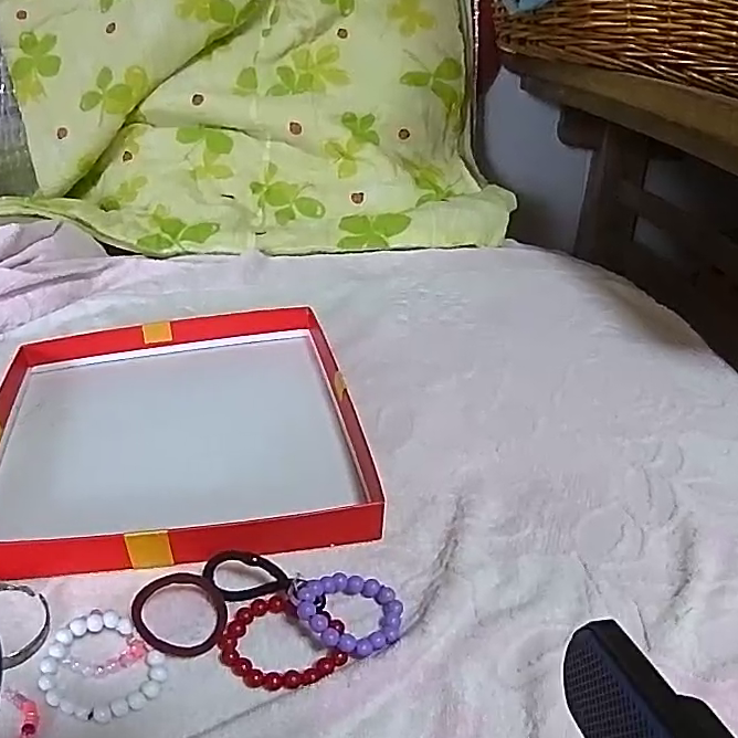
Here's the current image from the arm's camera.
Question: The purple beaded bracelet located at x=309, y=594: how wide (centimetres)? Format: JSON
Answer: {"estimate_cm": 5.7}

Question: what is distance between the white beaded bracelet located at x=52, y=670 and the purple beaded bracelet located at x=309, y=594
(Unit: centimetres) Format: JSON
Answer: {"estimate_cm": 14.5}

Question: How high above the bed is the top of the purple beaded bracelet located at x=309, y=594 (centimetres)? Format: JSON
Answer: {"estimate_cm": 1.7}

